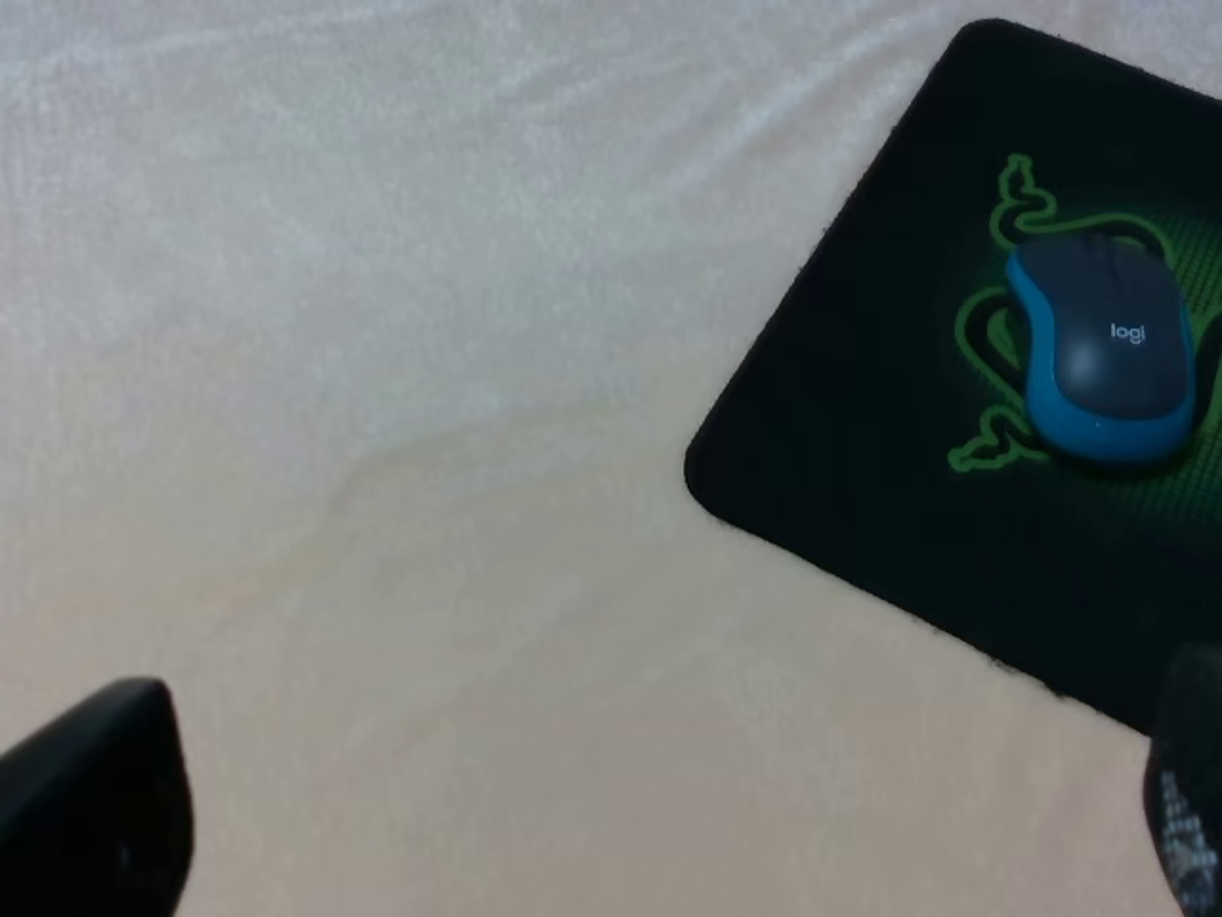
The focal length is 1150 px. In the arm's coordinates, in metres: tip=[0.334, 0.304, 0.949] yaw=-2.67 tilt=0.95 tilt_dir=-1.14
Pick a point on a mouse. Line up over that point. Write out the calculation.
Mouse: at (1104, 329)
Where the gripper would land: below the image
Error right in the image ≈ 0.162 m
Error up in the image ≈ 0.191 m
Image right, in the arm's axes = (cos(yaw), sin(yaw)) = (cos(-2.67), sin(-2.67)) = (-0.891, -0.454)
Image up, in the arm's axes = (-sin(yaw), cos(yaw)) = (0.454, -0.891)
Move = error right * image right + error up * image up = 0.162 * (-0.891, -0.454) + 0.191 * (0.454, -0.891) = (-0.058, -0.244) m
Target = tip + move = (0.334, 0.304) + (-0.058, -0.244) = (0.276, 0.060) m
Length of the move = sqrt((-0.058)^2 + (-0.244)^2) = 0.251 m
Lined up before the move (within 0.02 m)? 0.251 >= 0.02, so no
